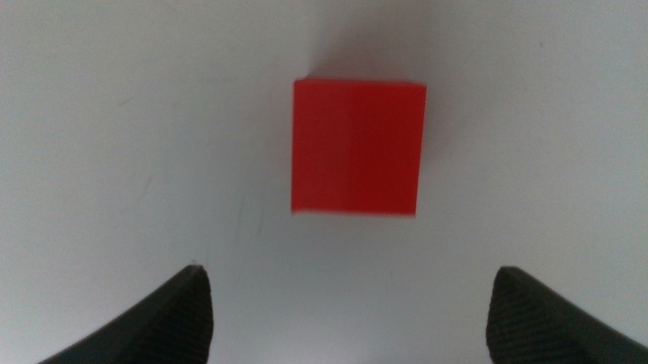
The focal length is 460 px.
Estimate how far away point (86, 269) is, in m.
0.24
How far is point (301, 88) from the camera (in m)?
0.16
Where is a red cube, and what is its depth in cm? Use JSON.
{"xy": [356, 116], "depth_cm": 16.4}
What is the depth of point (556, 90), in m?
0.21
